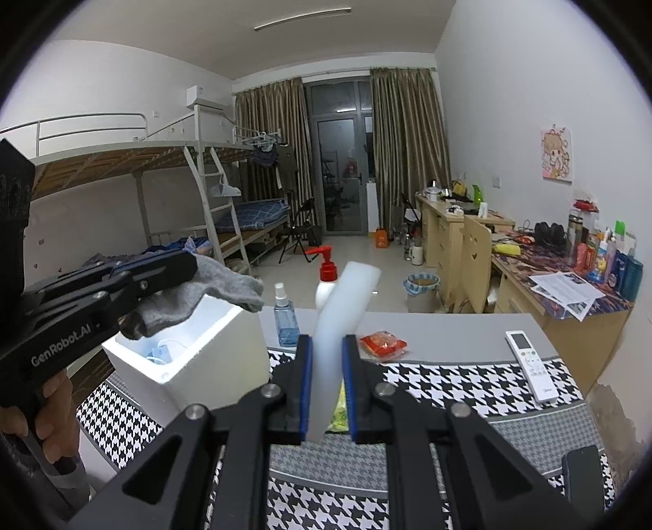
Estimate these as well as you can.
Now find how far the white remote at <530, 365> is from the white foam box at <192, 359>. Answer in millimetres. Answer in a sentence. Answer: They're about 504 millimetres apart.
What is the depth value of the red snack packet at <383, 345> (millimetres)? Answer in a sentence. Answer: The red snack packet at <383, 345> sits about 424 millimetres away.
What's the distance to the houndstooth cloth at <448, 391> from the camera position (millimetres)? Tell me briefly. Answer: Around 329 millimetres.
Along the viewing direction, how far away is the sock at <212, 292> (millimetres)? Answer in a sentence. Answer: It's roughly 142 millimetres from the lens.
